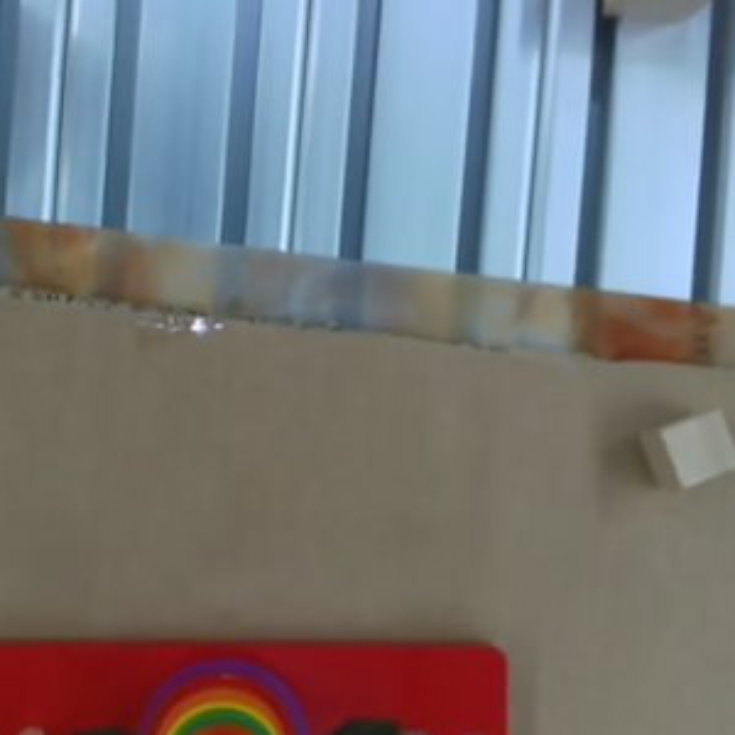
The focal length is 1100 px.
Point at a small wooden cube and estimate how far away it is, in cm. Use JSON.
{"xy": [689, 449], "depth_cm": 34.5}
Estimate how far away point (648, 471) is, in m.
0.364
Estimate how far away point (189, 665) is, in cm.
34.5
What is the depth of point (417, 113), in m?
0.370
